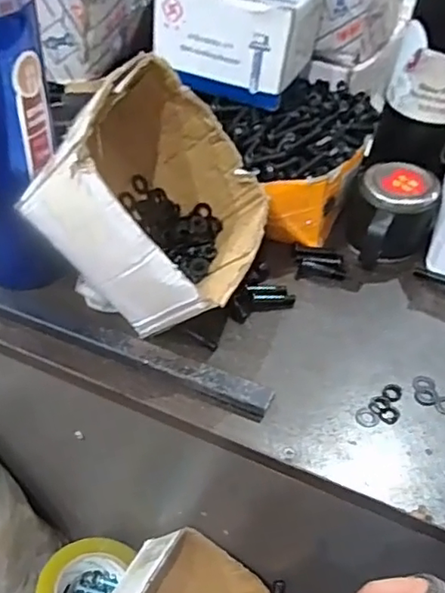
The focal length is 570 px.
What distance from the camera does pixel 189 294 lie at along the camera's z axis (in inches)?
15.46

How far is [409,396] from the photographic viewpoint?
1.389ft

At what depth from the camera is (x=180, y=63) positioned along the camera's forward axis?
1.762 ft

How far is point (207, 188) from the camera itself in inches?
19.95

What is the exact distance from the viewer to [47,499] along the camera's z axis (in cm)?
61.0

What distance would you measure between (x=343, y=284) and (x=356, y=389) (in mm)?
112

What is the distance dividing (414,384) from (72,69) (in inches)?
16.35

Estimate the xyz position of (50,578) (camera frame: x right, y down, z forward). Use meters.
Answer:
(-0.172, 0.282, 0.514)

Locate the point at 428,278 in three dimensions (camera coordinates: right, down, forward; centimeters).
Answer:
(17.0, -0.7, 52.3)

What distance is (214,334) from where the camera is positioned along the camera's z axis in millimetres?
458

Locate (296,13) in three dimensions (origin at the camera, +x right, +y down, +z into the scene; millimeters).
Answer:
(49, -192, 492)

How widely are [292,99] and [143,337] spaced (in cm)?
24.5

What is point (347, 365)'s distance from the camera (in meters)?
0.444

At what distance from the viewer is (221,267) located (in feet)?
1.495

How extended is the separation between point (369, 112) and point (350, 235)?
9.7 centimetres

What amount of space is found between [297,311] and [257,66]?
190mm

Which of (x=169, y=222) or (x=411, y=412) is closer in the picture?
(x=411, y=412)

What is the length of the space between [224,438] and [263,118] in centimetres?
27.7

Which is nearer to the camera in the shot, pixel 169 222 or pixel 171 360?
pixel 171 360

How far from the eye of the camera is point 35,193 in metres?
0.395
